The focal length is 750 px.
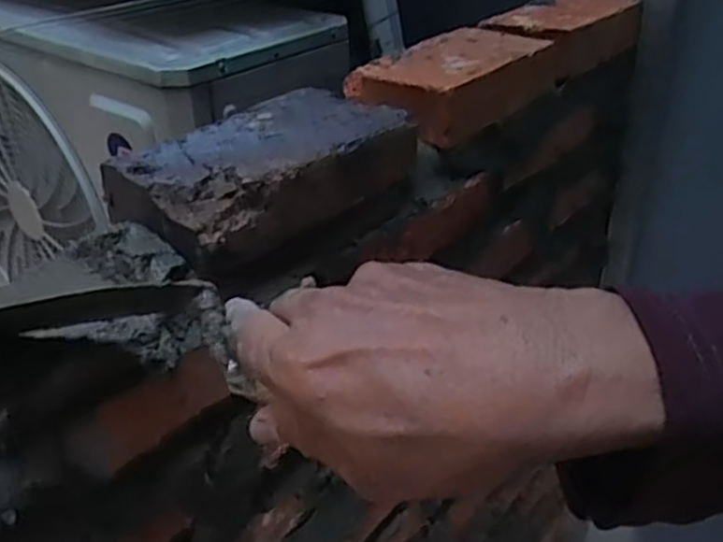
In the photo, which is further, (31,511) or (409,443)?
(31,511)

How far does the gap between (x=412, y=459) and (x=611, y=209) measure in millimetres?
704

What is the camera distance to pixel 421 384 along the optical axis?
9.09 inches

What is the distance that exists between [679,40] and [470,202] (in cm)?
31.8

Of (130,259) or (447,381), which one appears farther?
(130,259)

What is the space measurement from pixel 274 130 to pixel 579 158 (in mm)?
415

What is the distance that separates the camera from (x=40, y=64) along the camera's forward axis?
84.9cm

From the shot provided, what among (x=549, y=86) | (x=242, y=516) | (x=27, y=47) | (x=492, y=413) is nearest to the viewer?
(x=492, y=413)

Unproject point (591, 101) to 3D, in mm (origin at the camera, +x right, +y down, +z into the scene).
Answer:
(230, -169, 746)

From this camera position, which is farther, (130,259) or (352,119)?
(352,119)

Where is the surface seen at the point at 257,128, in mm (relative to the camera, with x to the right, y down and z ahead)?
(-65, -90, 470)

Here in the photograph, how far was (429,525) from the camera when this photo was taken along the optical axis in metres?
0.743

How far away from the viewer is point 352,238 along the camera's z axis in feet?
1.609

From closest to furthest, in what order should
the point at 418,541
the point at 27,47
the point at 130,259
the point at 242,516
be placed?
the point at 130,259 → the point at 242,516 → the point at 418,541 → the point at 27,47

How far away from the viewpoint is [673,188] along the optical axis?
735 millimetres

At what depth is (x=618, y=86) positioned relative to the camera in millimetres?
776

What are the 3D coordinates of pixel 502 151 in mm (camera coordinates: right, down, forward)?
(117, -99, 619)

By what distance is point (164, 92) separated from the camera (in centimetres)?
73.8

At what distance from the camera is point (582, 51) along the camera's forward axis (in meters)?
0.687

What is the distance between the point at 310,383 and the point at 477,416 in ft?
0.182

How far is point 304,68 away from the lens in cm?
85.2

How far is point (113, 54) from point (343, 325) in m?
0.639

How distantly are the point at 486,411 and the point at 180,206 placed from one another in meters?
0.237
